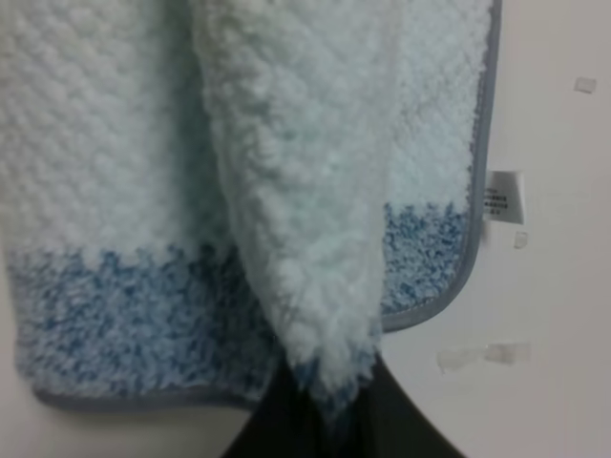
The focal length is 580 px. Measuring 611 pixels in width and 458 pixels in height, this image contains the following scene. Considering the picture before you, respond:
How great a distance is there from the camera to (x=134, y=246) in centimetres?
16.6

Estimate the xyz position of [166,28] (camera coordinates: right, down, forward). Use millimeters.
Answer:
(-39, -55, 159)

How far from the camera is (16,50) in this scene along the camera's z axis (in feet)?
0.50

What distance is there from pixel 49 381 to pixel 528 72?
0.651ft

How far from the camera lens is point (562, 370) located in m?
0.26

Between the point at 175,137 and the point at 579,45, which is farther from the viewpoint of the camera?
the point at 579,45

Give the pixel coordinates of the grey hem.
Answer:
[479, 143]

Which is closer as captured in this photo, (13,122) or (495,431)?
(13,122)

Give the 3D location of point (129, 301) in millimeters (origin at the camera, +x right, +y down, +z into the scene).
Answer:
(-51, 21, 168)

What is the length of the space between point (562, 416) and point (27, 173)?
0.24 m

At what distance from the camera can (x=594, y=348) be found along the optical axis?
0.27 m

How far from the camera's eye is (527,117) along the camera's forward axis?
0.754ft

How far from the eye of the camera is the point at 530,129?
0.760 feet

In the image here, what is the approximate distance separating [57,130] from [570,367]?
0.23 meters

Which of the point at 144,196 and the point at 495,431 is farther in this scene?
the point at 495,431

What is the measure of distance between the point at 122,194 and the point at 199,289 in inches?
1.39

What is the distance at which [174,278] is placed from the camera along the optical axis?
17.1cm

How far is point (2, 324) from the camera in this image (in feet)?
0.58
